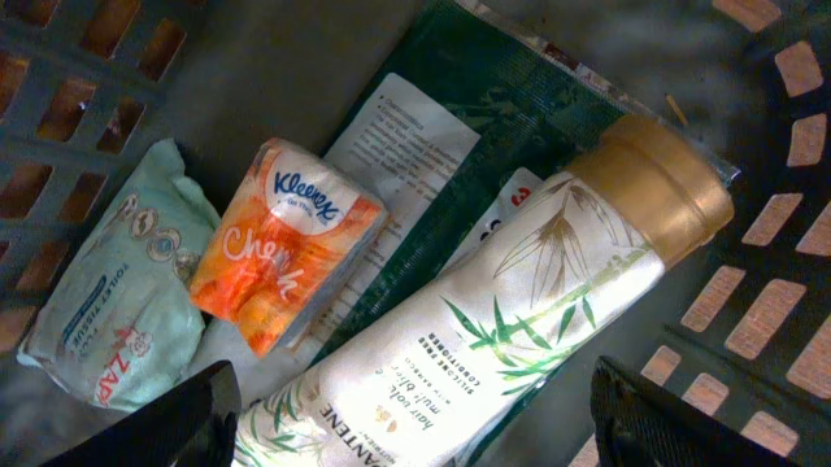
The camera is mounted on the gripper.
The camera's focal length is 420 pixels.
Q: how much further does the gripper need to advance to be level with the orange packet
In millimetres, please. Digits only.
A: 72
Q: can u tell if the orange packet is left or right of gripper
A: left
